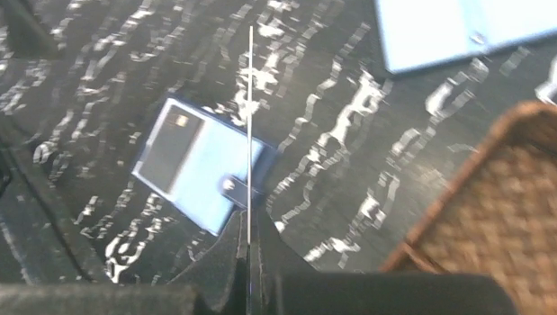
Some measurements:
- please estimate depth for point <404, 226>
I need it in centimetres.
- roughly 30.5cm
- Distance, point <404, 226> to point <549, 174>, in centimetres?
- roughly 10.1cm
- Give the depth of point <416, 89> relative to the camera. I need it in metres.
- roughly 0.326m
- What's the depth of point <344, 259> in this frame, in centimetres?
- roughly 31.8cm
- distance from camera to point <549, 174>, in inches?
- roughly 10.7in
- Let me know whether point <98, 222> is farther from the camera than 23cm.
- yes
